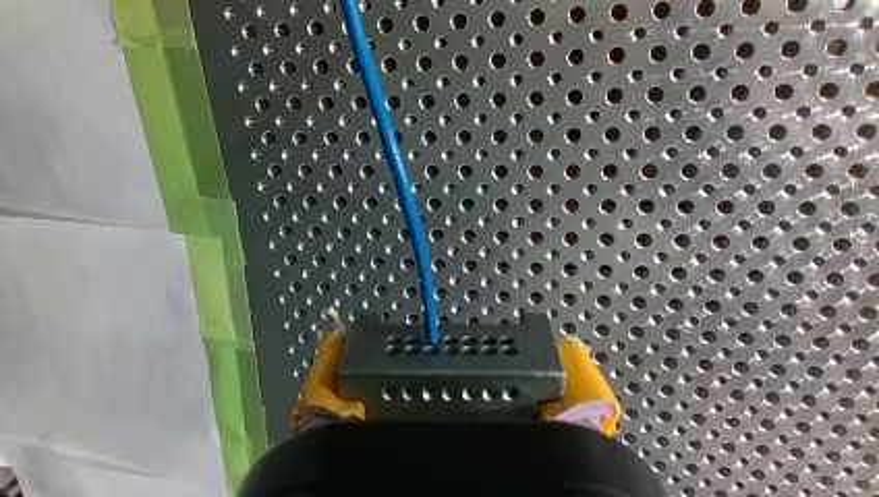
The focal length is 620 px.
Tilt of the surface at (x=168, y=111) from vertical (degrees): 89
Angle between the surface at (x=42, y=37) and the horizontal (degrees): 2
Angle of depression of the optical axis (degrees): 63
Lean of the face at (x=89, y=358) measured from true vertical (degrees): 85
